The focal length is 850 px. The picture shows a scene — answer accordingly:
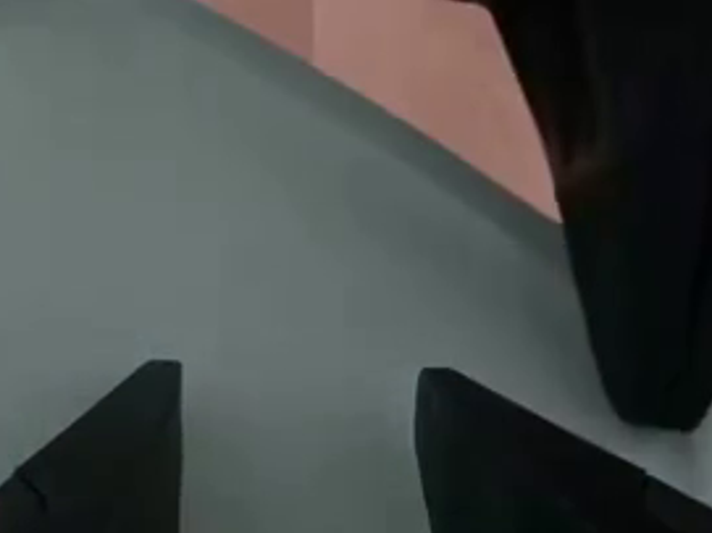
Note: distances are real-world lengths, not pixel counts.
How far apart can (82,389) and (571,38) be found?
0.090 m

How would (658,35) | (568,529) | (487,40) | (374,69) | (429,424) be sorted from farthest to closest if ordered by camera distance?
(487,40), (374,69), (658,35), (429,424), (568,529)

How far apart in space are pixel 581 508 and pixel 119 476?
3.9 cm

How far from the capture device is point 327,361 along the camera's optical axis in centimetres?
13.9

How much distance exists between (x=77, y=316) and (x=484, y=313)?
2.74 inches

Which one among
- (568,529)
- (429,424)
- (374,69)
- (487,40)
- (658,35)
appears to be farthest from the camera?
(487,40)

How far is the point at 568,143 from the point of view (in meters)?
0.138

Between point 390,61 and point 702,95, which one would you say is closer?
point 702,95

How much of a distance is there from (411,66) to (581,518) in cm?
20.2

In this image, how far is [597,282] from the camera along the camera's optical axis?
0.453 feet

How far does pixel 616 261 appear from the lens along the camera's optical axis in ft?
0.441

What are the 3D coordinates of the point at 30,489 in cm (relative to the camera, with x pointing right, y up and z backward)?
(-2.7, -1.9, -6.9)

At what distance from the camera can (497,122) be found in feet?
0.844

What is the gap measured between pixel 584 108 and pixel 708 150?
0.018 m

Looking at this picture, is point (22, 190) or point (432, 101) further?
point (432, 101)

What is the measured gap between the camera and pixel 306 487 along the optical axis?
0.417 ft

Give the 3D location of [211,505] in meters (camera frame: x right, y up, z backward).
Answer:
(-0.021, -0.034, -0.121)

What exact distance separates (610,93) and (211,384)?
72 millimetres

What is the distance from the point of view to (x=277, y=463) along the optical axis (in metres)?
0.127

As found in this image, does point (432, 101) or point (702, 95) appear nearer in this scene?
point (702, 95)

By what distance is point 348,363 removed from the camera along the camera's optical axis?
14.0 cm

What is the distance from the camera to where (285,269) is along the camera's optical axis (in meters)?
0.145

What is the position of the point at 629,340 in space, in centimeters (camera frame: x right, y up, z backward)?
(4.1, -1.1, -13.9)
